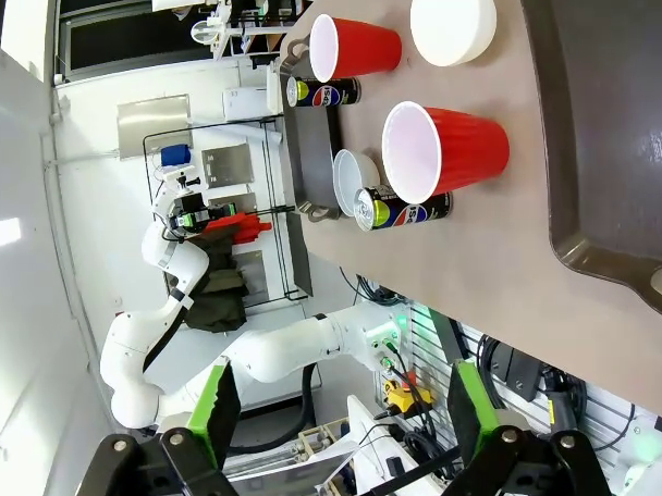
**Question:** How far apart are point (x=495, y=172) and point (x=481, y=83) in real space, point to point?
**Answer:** About 10.1 cm apart.

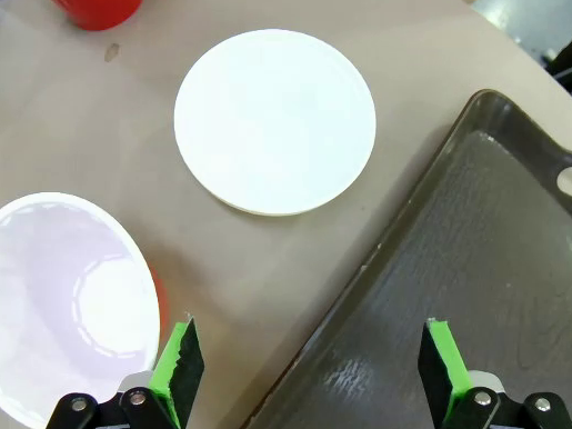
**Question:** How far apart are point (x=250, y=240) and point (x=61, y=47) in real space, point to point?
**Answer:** About 21.5 cm apart.

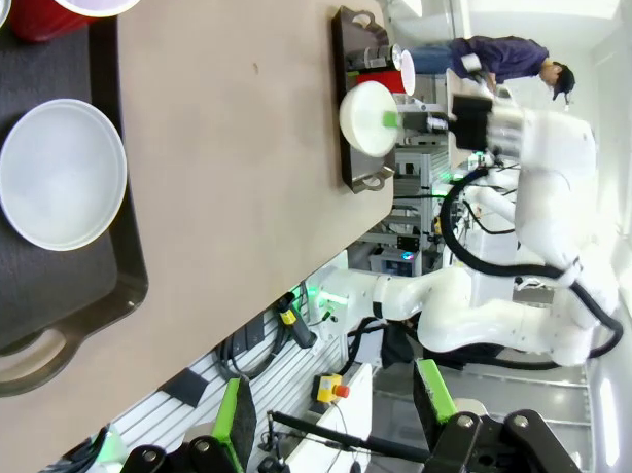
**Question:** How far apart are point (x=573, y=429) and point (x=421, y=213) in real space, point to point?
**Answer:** About 279.8 cm apart.

